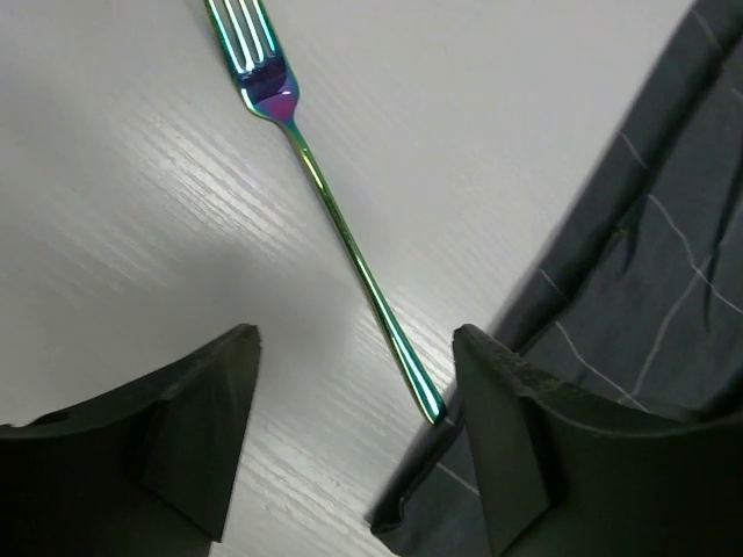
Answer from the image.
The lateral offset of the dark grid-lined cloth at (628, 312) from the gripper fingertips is 14.1 centimeters to the right.
